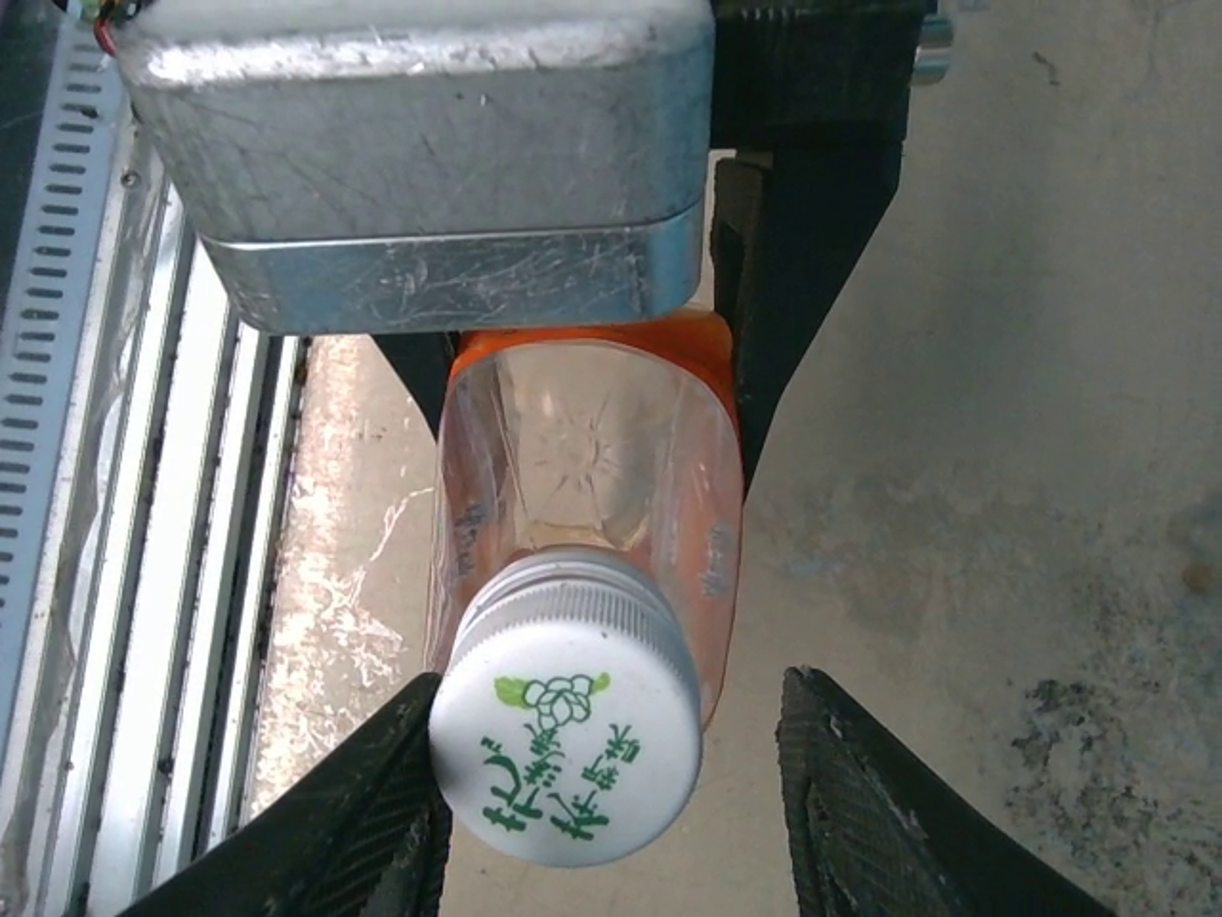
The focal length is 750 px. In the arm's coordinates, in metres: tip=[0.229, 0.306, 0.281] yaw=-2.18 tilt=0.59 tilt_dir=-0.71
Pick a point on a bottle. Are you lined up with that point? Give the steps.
Bottle: pixel (583, 587)
Where the gripper would land: (622, 709)
Error right in the picture: about -0.005 m
Error up in the picture: about 0.016 m
Picture right, in the arm's axes = (cos(yaw), sin(yaw)) = (cos(-2.18), sin(-2.18)) = (-0.572, -0.820)
Picture up, in the arm's axes = (-sin(yaw), cos(yaw)) = (0.820, -0.572)
Move = error right * picture right + error up * picture up = -0.005 * (-0.572, -0.820) + 0.016 * (0.820, -0.572) = (0.016, -0.005) m
Target = tip + move = (0.229, 0.306) + (0.016, -0.005) = (0.245, 0.301) m
Distance to move = sqrt(0.016^2 + (-0.005)^2) = 0.017 m
Lined up (within 0.02 m)? 0.017 < 0.02, so yes
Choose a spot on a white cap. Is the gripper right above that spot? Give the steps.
White cap: pixel (566, 707)
Where the gripper would land: (622, 709)
Error right in the picture: about -0.006 m
Error up in the picture: about 0.004 m
Picture right, in the arm's axes = (cos(yaw), sin(yaw)) = (cos(-2.18), sin(-2.18)) = (-0.572, -0.820)
Picture up, in the arm's axes = (-sin(yaw), cos(yaw)) = (0.820, -0.572)
Move = error right * picture right + error up * picture up = -0.006 * (-0.572, -0.820) + 0.004 * (0.820, -0.572) = (0.007, 0.003) m
Target = tip + move = (0.229, 0.306) + (0.007, 0.003) = (0.236, 0.309) m
Distance to move = sqrt(0.007^2 + 0.003^2) = 0.008 m
Lined up (within 0.02 m)? 0.008 < 0.02, so yes
